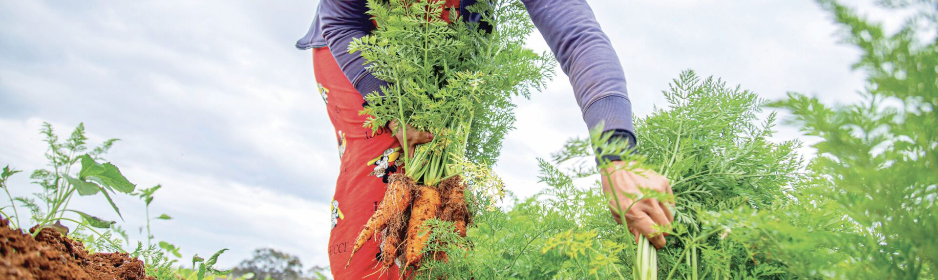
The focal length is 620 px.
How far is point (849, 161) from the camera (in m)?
0.456
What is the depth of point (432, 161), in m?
1.036
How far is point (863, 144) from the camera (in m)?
0.449
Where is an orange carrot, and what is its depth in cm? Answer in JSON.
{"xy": [386, 209], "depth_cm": 96.2}
